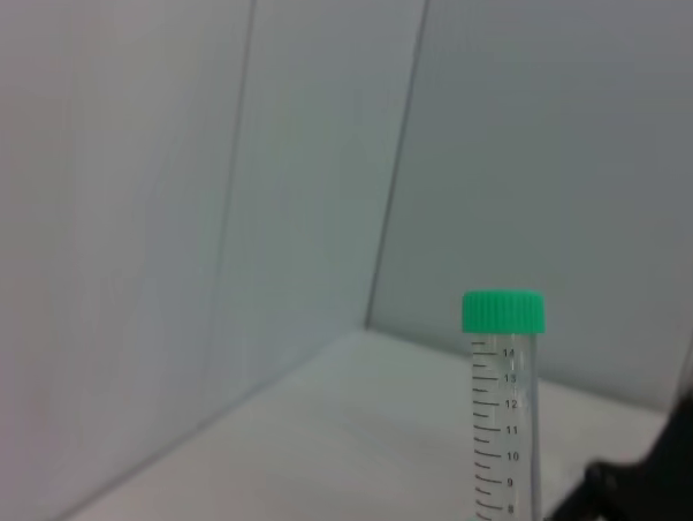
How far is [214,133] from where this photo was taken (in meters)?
0.498

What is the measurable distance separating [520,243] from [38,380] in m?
0.576

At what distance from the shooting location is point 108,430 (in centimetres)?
48.5

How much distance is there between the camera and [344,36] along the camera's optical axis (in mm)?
643

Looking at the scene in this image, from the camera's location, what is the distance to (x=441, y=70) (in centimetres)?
82.8

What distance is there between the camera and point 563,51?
2.555 feet

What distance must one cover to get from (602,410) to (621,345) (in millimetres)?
79

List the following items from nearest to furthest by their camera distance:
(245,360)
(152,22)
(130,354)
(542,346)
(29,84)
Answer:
(29,84) < (152,22) < (130,354) < (245,360) < (542,346)

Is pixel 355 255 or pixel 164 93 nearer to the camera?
pixel 164 93

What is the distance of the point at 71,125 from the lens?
1.241 feet

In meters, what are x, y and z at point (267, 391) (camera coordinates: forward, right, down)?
(0.694, -0.078, 0.130)

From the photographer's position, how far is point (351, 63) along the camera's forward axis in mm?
671

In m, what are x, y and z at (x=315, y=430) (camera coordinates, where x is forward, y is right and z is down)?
(0.638, -0.028, 0.155)

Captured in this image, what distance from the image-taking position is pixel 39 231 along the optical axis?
1.242ft

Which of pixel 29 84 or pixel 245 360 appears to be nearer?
pixel 29 84

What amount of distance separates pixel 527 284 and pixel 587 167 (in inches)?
5.87

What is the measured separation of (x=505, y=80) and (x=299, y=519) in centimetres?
53.6

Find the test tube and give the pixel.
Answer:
(504, 421)
